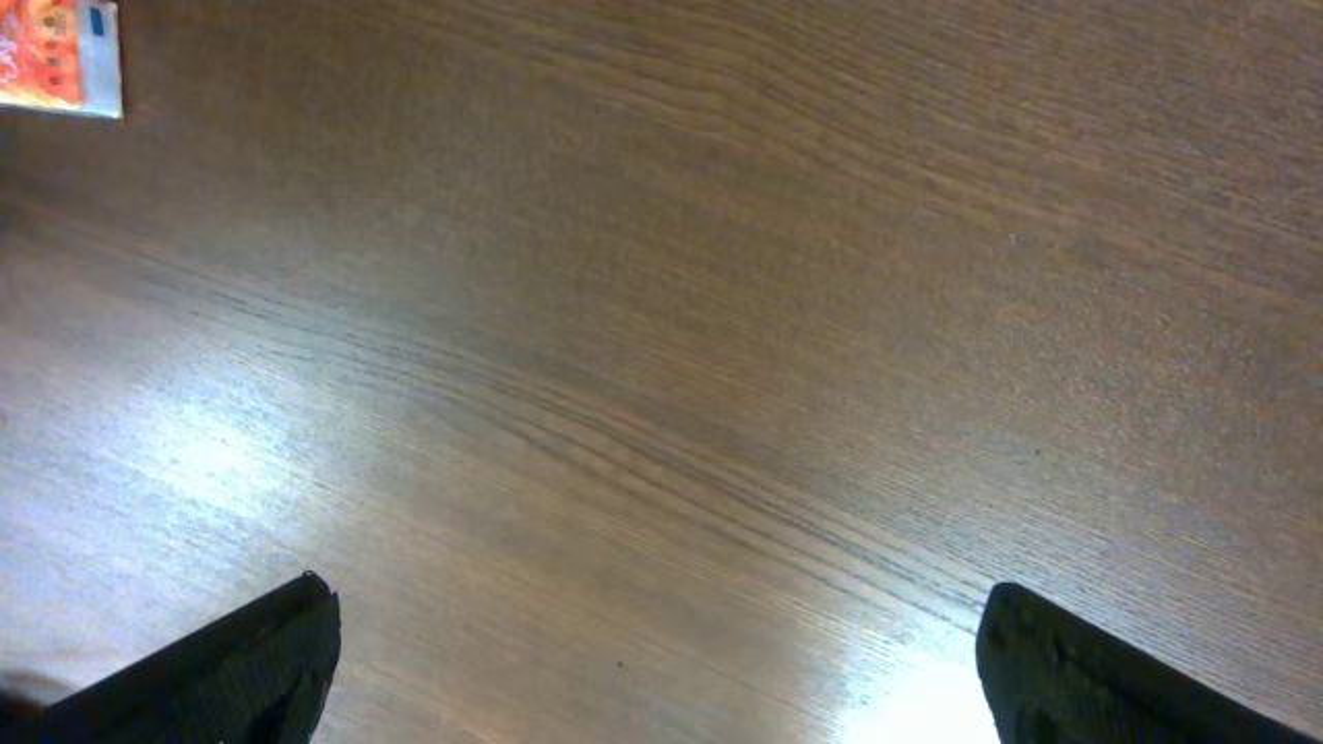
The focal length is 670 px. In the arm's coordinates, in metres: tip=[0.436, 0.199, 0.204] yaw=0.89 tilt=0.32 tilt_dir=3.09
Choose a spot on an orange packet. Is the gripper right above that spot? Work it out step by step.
Orange packet: pixel (85, 58)
Going straight down, the gripper lands at: (747, 369)
Gap right in the picture ≈ -0.310 m
Gap up in the picture ≈ 0.139 m
Picture right, in the arm's axes = (cos(yaw), sin(yaw)) = (cos(0.89), sin(0.89)) = (0.629, 0.777)
Picture up, in the arm's axes = (-sin(yaw), cos(yaw)) = (-0.777, 0.629)
Move = gap right × picture right + gap up × picture up = -0.310 × (0.629, 0.777) + 0.139 × (-0.777, 0.629) = (-0.303, -0.153) m
Goal = tip + move = (0.436, 0.199) + (-0.303, -0.153) = (0.133, 0.046) m
Length of the move = √((-0.303)² + (-0.153)²) = 0.339 m
Lined up (within 0.02 m)? 0.339 ≥ 0.02, so no
